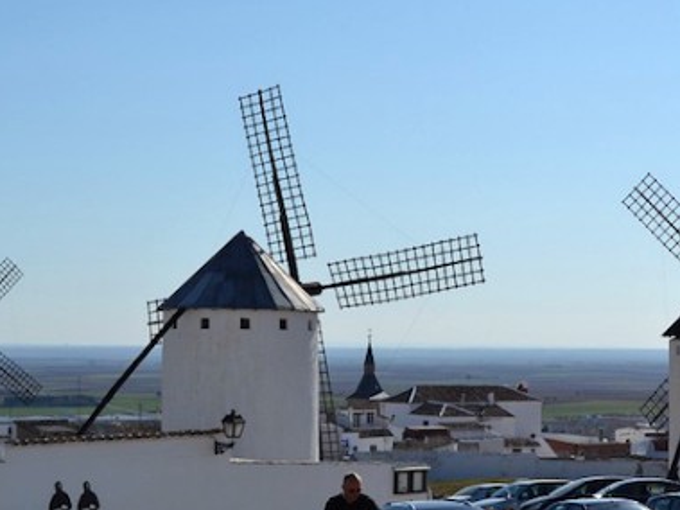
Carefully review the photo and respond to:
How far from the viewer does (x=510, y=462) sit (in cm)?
5902

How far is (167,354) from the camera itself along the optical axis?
3722cm

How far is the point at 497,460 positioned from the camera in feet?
197

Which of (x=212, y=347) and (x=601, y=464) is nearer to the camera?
(x=212, y=347)

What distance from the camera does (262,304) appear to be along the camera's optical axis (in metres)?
36.9

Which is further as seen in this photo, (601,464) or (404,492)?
(601,464)

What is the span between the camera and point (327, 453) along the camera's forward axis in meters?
41.1

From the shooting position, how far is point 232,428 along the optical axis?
31.8 m

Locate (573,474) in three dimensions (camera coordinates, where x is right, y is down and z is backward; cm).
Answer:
(712, 671, -5295)

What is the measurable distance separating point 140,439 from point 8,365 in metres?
36.5

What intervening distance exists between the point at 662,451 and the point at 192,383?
36.0 metres

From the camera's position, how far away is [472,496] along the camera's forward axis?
40.2 meters

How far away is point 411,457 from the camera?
222 ft

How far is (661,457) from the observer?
61.6m

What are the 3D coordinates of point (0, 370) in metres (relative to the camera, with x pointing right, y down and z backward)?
(-12.49, 4.27, -64.58)

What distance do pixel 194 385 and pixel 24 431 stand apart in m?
20.4

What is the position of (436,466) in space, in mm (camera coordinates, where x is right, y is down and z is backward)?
(3516, 7655, -63105)

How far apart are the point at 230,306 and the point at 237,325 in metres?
0.44

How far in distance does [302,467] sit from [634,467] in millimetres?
21325

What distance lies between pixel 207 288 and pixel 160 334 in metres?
1.45
